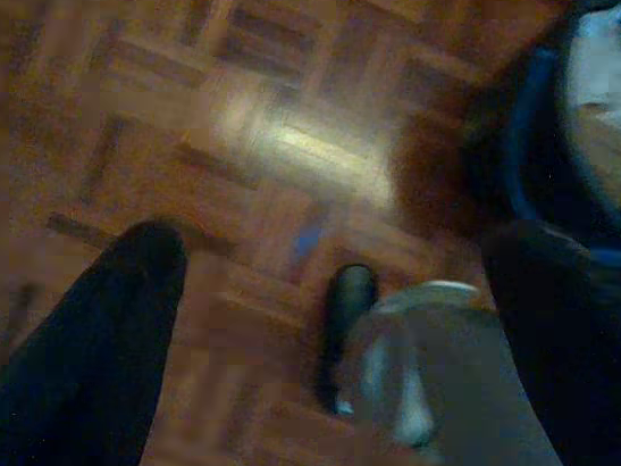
Query: camera to pixel (245, 103) longer than camera to pixel (586, 324)?
Result: yes
Query: How far apart are pixel (66, 125) and pixel (261, 17) in real space, point to point?
Result: 29.5 cm
Query: How far does the camera sit from pixel (66, 125)?
Result: 59.3 cm
Query: Estimate how far from the lens pixel (261, 17) is.
Result: 60.2 cm
Query: Tell me how far into the scene pixel (476, 23) sits, measured from the camera.
Result: 61.6 cm
Query: How far is pixel (271, 463) from me, looking through this camera?
Result: 62.5 cm
Query: distance from camera to pixel (159, 458)?
Result: 61.9 cm
